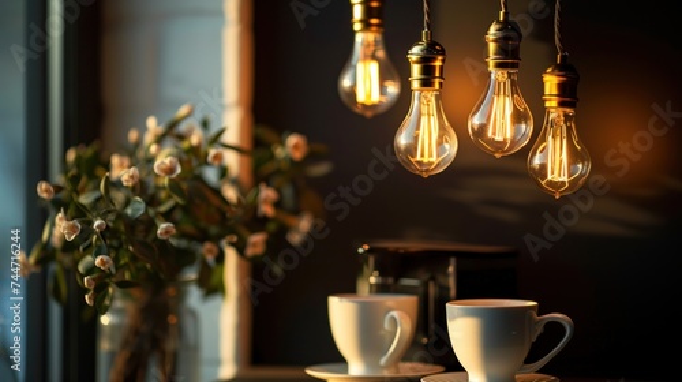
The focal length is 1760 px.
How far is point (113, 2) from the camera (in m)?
2.201
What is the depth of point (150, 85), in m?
2.196
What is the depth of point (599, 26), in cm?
193.6
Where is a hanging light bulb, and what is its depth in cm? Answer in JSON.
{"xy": [502, 94], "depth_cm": 164.6}
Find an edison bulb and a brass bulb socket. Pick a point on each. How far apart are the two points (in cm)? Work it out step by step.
Edison bulb: at (559, 154), depth ≈ 166.1 cm
Brass bulb socket: at (426, 63), depth ≈ 165.5 cm
Difference in the image plane ≈ 15.3 cm
Depth difference = 166.1 − 165.5 = 0.6 cm
Total distance = √(difference in the image plane² + depth difference²) = √(15.3² + 0.6²) = 15.3 cm
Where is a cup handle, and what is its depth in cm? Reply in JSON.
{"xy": [557, 348], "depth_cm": 166.7}
